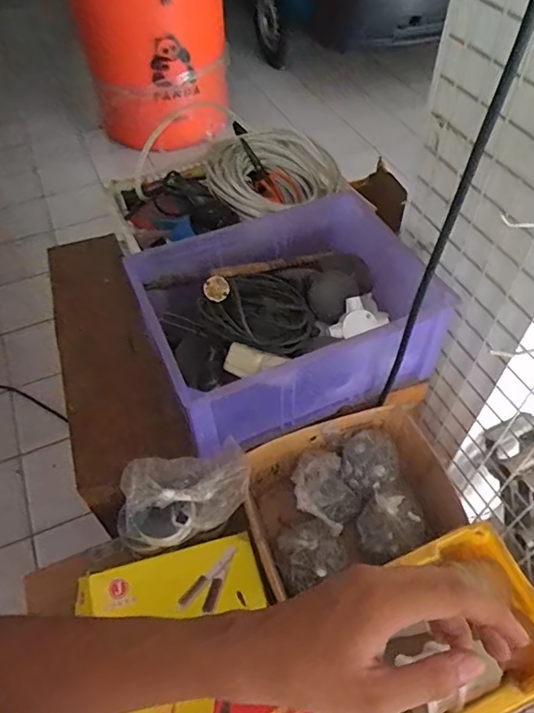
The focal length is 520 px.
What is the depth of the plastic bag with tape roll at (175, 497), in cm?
74.2
